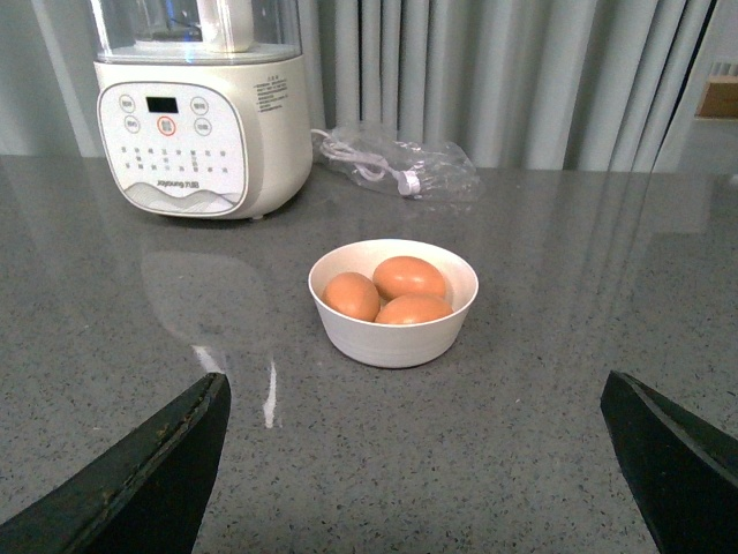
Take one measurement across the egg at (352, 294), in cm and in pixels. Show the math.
True size ≈ 4.2 cm
Endpoints: (329, 282), (379, 308)
Size in the image = √((379 - 329)² + (308 - 282)²) = 56 px
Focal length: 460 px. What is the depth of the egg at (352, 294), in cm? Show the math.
Depth = focal length · true size / size in the image = 460 · 4.2 / 56 = 34.5 cm
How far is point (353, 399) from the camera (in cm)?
28.7
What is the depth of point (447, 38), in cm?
62.3
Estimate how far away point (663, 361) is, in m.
0.320
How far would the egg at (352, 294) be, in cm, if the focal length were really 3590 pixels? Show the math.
Depth = focal length · true size / size in the image = 3590 · 4.2 / 56 = 269.2 cm
